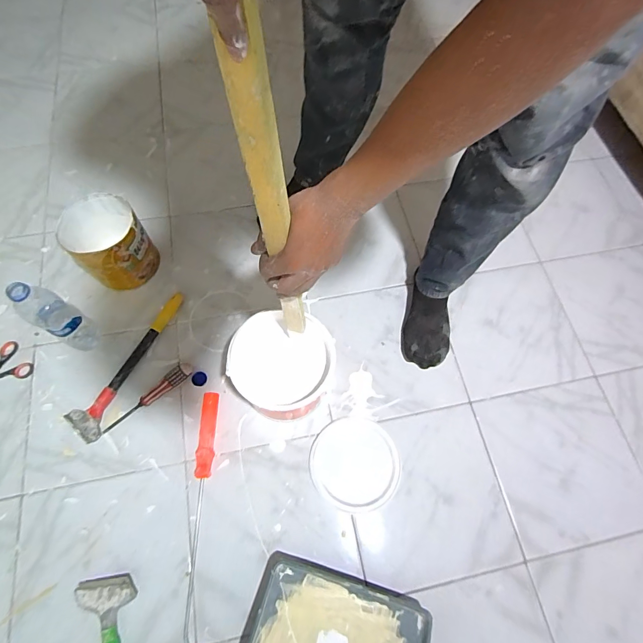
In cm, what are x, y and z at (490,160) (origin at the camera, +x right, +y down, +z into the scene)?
(23.8, -22.7, 53.0)

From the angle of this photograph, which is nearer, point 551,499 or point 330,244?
point 330,244

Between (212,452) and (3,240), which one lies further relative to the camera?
(3,240)

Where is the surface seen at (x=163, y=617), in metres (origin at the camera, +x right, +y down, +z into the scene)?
(-0.275, 0.515, 0.656)

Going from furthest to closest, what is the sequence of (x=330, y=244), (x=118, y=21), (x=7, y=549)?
(x=118, y=21) > (x=7, y=549) > (x=330, y=244)

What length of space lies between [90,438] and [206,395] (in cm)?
23.4

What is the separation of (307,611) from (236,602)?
0.434 ft

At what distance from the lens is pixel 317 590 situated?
65.2cm

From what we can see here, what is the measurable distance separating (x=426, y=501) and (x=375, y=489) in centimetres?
10.4

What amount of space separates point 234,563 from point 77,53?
1.564 metres

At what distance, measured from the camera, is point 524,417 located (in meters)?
0.831

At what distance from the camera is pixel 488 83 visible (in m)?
0.282

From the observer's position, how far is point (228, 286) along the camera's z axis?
0.914 meters

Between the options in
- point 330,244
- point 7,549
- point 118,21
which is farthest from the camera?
point 118,21

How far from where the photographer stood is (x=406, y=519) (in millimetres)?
733

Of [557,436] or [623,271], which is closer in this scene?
[557,436]

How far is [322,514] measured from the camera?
72.6 centimetres

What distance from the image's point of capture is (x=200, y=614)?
66.1 centimetres

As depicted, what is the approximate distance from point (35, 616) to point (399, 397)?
30.34 inches

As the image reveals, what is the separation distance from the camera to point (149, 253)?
866 mm

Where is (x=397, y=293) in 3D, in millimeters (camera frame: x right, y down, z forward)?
(184, -67, 917)

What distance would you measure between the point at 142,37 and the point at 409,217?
1138mm

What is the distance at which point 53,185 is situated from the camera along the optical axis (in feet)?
3.290
